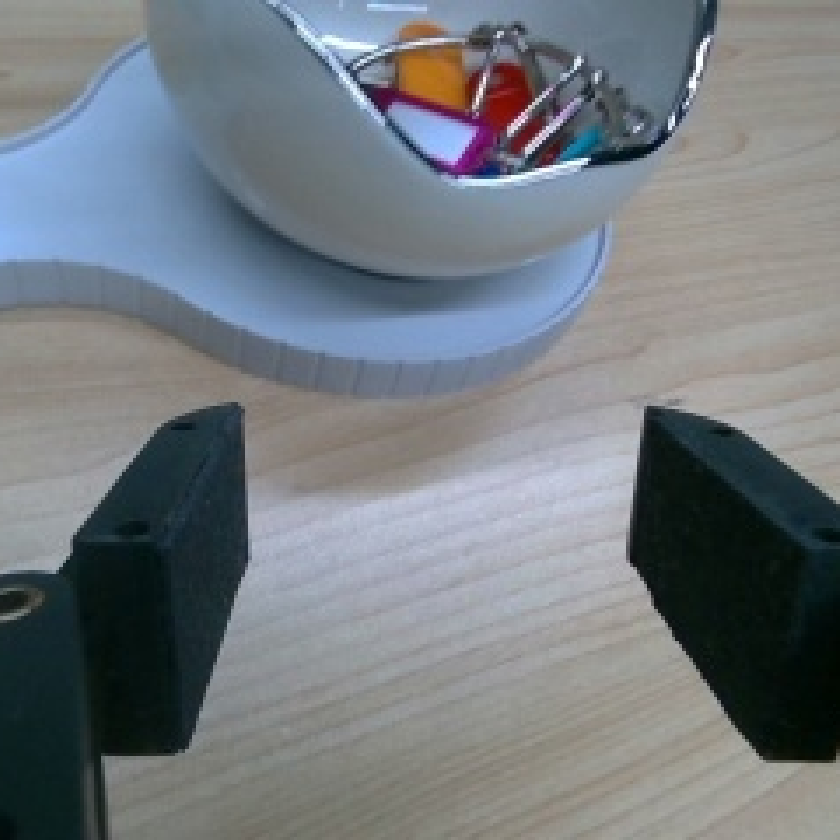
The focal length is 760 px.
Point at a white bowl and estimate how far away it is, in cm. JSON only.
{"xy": [302, 148], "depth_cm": 15.3}
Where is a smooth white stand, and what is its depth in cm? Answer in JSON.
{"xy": [75, 215], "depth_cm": 20.1}
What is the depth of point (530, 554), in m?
0.19
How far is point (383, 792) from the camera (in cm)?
15.1
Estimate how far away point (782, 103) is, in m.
0.35
